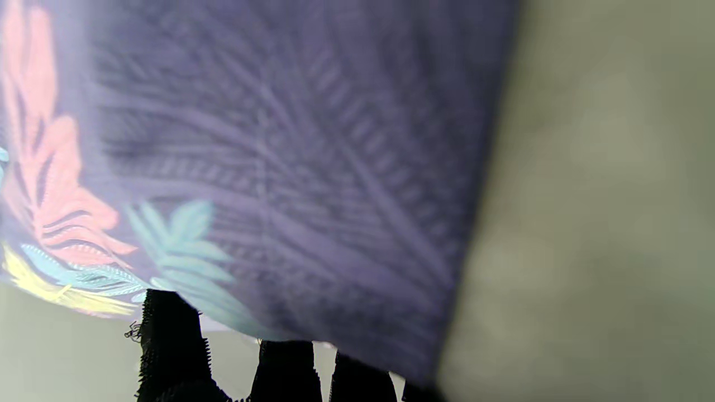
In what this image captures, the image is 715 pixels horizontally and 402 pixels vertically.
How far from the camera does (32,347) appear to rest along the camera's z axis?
373 millimetres

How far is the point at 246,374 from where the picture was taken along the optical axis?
41.3cm

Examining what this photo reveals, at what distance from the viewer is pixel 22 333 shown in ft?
1.24

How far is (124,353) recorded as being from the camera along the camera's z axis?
1.284ft

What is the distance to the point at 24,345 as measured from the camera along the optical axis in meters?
0.37

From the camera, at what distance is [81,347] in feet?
1.26

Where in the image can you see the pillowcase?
(279, 168)

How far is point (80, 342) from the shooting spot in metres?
0.39
